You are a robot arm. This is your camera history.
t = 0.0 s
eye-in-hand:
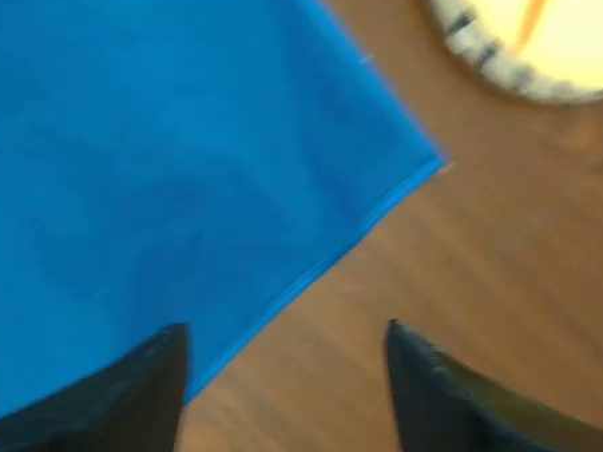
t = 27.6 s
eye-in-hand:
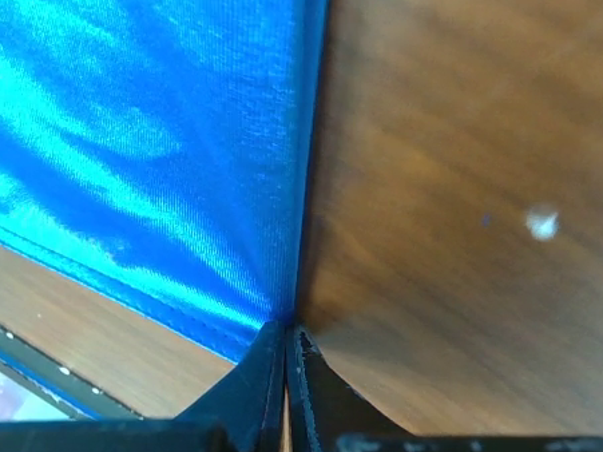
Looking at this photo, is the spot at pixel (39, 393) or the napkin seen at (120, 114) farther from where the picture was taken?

The spot at pixel (39, 393) is farther.

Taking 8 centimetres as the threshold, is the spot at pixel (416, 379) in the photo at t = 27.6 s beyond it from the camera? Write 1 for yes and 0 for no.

1

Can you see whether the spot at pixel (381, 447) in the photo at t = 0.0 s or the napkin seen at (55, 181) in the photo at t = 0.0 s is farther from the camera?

I'd go with the spot at pixel (381, 447) in the photo at t = 0.0 s.

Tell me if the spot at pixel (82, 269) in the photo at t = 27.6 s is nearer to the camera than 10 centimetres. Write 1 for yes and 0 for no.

0

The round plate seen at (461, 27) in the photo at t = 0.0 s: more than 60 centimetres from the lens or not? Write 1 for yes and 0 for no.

0

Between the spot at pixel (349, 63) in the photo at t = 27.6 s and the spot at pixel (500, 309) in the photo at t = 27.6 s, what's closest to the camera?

That's the spot at pixel (349, 63) in the photo at t = 27.6 s.

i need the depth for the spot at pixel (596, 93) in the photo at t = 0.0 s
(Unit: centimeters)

Roughly 33.3 centimetres from the viewpoint.

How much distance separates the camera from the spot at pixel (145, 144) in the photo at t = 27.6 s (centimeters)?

About 11.8 centimetres.

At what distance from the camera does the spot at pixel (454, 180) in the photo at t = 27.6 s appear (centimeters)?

The camera is 8.9 centimetres from the spot at pixel (454, 180) in the photo at t = 27.6 s.

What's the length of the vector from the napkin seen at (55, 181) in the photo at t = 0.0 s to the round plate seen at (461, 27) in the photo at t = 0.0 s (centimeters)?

I'd say 26.0 centimetres.

